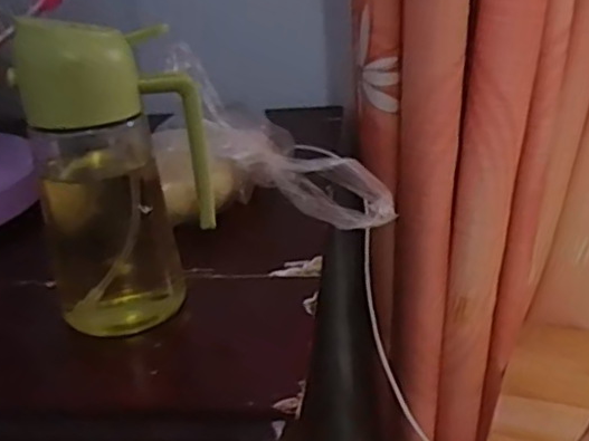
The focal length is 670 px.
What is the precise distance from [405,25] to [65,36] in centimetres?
38.7

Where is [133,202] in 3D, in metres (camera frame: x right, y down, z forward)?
(-0.095, -0.010, 0.405)

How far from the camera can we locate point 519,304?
813 mm

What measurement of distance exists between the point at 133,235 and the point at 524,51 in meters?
0.42

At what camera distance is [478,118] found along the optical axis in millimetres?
655

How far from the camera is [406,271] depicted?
0.73 meters

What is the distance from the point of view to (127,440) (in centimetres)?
37.8

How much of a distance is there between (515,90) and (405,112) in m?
0.11

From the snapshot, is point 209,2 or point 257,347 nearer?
point 257,347

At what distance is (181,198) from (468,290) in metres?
0.35

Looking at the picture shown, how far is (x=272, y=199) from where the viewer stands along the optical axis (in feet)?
1.99

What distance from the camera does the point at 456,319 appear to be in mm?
731

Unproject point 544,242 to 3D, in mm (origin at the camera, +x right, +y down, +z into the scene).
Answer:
(297, 26, 791)

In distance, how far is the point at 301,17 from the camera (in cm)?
91.0

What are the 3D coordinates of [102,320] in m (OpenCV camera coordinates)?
(-0.121, 0.064, 0.426)

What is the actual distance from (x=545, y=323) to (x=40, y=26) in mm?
742

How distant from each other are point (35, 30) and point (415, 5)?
0.40 meters

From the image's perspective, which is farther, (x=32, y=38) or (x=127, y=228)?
(x=127, y=228)

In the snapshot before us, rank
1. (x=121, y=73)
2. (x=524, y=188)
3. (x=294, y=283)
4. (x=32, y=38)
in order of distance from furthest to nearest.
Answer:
1. (x=524, y=188)
2. (x=294, y=283)
3. (x=121, y=73)
4. (x=32, y=38)

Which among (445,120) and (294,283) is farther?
(445,120)

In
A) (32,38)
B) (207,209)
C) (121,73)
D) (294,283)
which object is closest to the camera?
(32,38)

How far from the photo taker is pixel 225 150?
0.52 m

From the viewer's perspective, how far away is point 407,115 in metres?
0.68
